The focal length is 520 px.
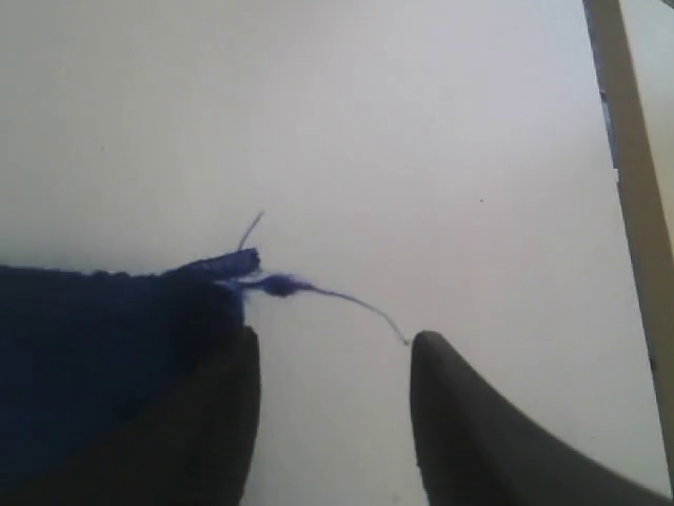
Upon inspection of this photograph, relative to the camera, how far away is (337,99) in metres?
0.198

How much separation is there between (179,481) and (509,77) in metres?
0.253

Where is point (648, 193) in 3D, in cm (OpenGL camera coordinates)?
(21.2, 2.6, -35.6)

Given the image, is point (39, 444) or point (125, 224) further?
point (125, 224)

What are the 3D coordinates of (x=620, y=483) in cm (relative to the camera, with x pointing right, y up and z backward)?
(3.5, -3.1, -6.5)

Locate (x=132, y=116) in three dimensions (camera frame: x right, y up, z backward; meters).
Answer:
(-0.060, 0.034, -0.153)

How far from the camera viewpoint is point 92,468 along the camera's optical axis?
0.214 ft

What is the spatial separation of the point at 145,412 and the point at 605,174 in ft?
0.913

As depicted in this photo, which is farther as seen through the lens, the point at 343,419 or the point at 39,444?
the point at 343,419

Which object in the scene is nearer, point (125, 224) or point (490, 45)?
point (125, 224)

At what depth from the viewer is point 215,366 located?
96 mm

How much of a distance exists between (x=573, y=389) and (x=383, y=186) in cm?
12.2

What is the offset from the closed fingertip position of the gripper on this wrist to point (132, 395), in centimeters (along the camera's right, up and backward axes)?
(-4.9, -0.8, -0.6)

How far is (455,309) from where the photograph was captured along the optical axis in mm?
200

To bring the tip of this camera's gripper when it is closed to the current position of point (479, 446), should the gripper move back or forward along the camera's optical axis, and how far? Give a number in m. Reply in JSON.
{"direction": "back", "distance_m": 0.047}

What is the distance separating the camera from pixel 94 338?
125 mm

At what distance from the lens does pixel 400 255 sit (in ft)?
0.632

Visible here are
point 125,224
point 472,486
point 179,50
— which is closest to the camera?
point 472,486

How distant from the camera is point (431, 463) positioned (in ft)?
0.327

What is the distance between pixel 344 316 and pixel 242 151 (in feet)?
0.210

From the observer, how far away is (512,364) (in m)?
0.208

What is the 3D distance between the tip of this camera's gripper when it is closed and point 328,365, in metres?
0.045

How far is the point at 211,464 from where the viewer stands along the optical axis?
0.077 meters

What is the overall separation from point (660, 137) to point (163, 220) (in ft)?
1.207

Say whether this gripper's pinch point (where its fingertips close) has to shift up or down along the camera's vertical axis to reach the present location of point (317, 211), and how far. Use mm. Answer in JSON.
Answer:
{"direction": "up", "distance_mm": 39}

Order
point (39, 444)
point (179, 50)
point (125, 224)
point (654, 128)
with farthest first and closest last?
point (654, 128), point (179, 50), point (125, 224), point (39, 444)

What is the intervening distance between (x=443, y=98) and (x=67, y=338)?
178 millimetres
